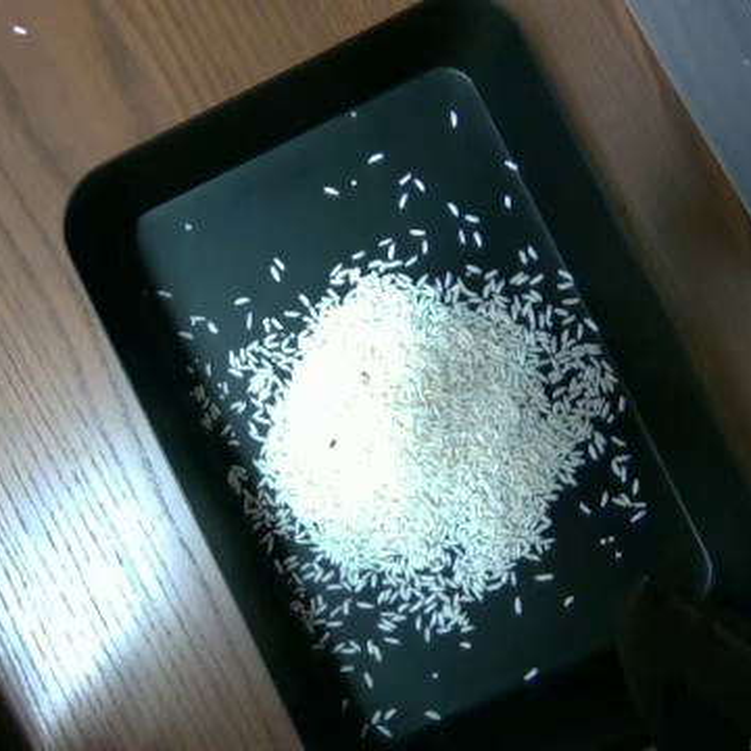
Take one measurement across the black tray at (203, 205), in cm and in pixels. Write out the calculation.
Real size ≈ 20.0 cm
Edges: (202, 531), (658, 305)
Size in the image = √((658 − 202)² + (531 − 305)²) = 509 px
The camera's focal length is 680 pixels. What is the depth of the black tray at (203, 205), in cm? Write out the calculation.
Distance = focal length × real size ÷ size in the image = 680 × 20.0 ÷ 509 = 26.7 cm
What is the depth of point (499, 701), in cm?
28.1
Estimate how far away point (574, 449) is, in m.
0.280
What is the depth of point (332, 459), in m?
0.285
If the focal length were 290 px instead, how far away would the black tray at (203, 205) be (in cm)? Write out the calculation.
Distance = focal length × real size ÷ size in the image = 290 × 20.0 ÷ 509 = 11.4 cm
